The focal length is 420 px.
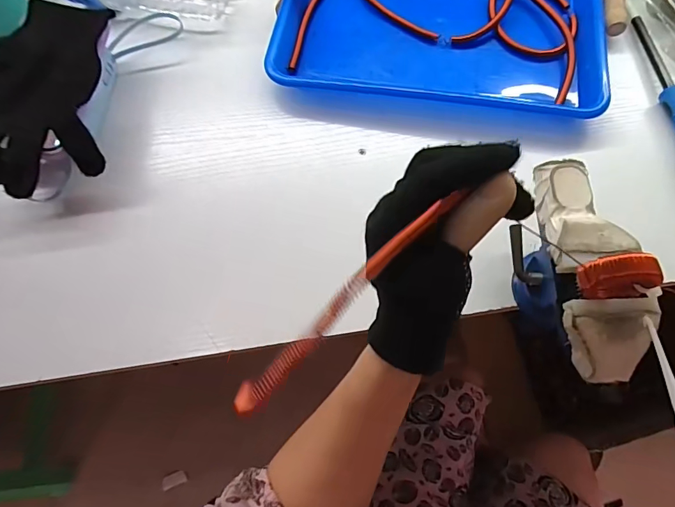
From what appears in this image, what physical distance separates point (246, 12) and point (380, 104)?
20.5 cm

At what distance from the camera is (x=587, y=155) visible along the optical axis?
390mm

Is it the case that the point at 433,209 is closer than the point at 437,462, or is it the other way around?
the point at 433,209

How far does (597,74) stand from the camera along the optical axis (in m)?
0.38

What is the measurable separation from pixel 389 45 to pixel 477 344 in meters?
0.63

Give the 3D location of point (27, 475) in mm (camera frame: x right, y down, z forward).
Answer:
(-628, 451, 962)

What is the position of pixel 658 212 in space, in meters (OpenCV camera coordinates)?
(0.295, -0.038, 0.354)

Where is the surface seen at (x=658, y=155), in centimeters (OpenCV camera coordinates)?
(30.8, -9.4, 36.8)

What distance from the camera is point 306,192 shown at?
405 millimetres

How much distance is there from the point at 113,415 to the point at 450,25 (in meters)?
1.12

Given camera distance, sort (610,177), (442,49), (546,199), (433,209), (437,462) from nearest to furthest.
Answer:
(433,209), (546,199), (610,177), (442,49), (437,462)

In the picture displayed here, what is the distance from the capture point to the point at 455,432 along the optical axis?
540mm

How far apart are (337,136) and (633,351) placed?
0.998ft

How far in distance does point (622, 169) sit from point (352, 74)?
0.943 ft

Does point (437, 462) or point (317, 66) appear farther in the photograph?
point (437, 462)

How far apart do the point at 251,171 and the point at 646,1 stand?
0.47 metres

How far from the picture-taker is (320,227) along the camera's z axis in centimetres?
41.9

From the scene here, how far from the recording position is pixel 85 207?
422 millimetres

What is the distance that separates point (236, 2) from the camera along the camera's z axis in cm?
48.6

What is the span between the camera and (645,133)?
1.233 feet

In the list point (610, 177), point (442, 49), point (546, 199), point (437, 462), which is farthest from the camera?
point (437, 462)

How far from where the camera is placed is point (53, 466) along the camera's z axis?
101.1 cm

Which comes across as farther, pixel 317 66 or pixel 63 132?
pixel 317 66
